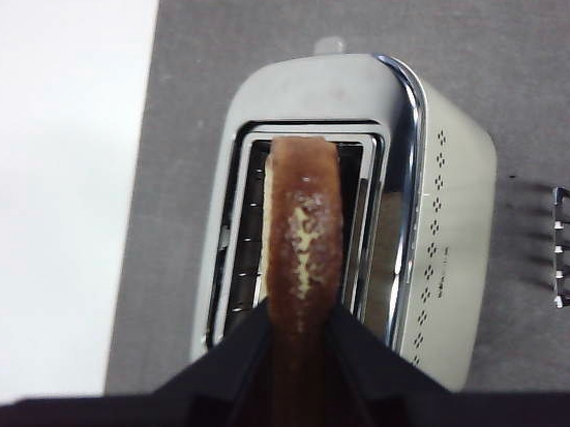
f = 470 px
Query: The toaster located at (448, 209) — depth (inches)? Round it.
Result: Close to 11 inches.
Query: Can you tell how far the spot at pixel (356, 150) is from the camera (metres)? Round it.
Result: Its depth is about 0.28 metres.
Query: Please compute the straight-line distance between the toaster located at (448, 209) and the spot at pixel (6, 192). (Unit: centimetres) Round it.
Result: Close to 53 centimetres.
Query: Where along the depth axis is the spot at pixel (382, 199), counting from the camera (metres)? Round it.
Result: Looks like 0.26 metres.
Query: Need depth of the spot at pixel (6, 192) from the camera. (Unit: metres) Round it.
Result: Somewhere near 0.59 metres.
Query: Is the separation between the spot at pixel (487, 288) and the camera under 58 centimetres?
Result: Yes
